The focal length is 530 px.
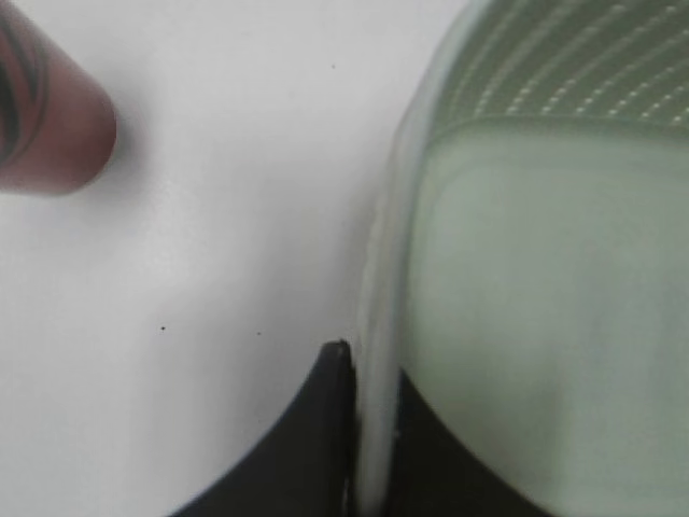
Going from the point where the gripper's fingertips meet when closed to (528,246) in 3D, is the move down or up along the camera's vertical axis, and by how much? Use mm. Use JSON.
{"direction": "up", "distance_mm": 31}

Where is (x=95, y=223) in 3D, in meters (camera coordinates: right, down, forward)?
(-0.110, -0.009, 0.233)

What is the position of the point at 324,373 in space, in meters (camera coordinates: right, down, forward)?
(-0.004, 0.025, 0.101)

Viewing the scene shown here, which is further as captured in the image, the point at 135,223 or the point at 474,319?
the point at 135,223

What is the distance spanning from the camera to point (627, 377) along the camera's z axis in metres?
0.215

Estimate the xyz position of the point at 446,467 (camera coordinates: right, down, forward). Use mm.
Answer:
(13, 31, 72)

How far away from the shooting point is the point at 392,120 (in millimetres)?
253

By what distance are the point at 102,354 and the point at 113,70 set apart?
12.5cm

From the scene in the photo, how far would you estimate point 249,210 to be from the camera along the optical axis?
0.799 feet

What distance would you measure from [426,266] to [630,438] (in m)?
0.107

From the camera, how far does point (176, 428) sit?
9.43 inches

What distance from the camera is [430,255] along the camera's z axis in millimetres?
209

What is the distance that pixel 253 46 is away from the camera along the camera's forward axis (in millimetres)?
243

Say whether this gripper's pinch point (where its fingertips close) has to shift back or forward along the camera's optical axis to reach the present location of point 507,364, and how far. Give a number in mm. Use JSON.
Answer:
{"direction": "forward", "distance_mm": 90}

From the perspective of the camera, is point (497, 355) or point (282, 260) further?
point (282, 260)

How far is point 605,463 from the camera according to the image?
212 millimetres

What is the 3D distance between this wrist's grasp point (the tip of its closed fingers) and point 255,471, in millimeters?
51

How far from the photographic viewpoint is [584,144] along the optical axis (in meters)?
0.218

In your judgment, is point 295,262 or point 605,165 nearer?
point 605,165

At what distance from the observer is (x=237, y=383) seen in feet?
0.800

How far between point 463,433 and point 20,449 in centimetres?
18.7

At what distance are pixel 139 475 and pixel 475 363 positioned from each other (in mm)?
156

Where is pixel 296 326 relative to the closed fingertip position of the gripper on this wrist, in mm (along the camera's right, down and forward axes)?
(-26, 7, 128)

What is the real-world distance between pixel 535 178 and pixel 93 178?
7.37 inches
